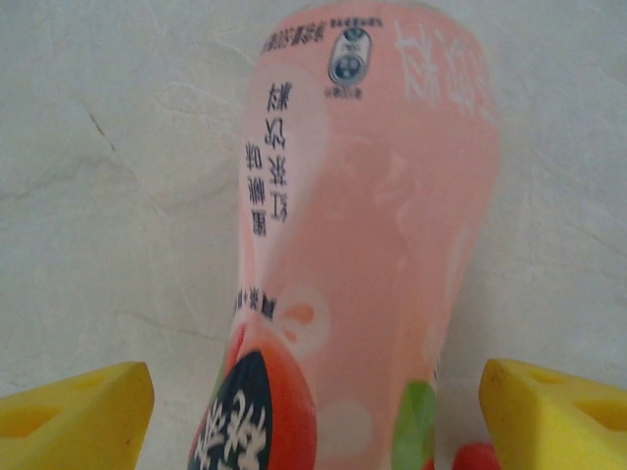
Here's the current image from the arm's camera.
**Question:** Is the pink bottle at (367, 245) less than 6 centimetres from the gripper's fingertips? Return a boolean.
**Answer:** true

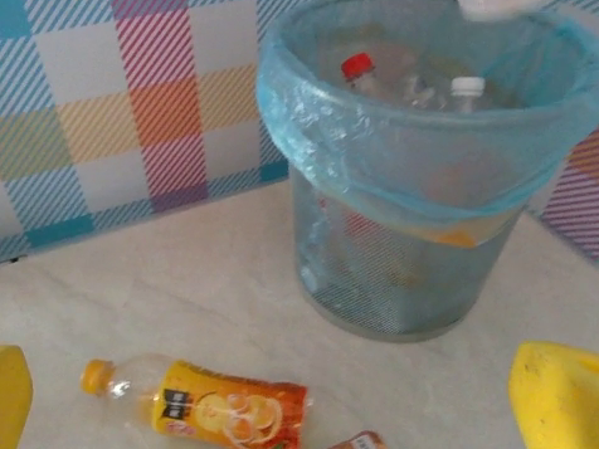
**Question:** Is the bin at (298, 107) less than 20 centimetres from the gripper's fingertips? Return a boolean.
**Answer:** false

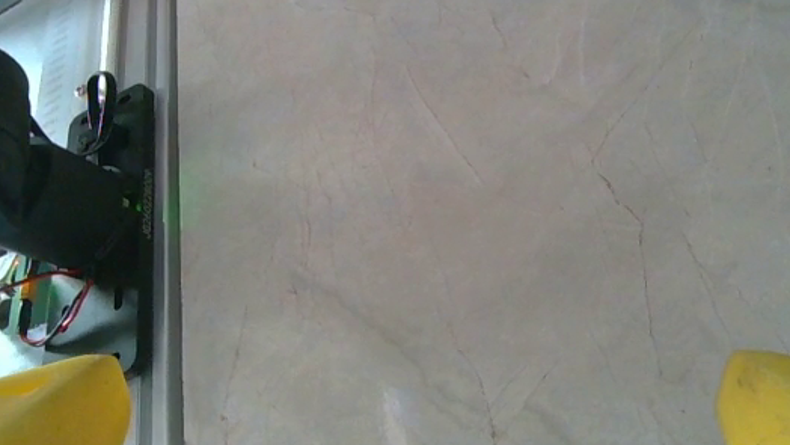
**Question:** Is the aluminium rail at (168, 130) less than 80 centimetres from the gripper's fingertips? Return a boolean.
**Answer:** true

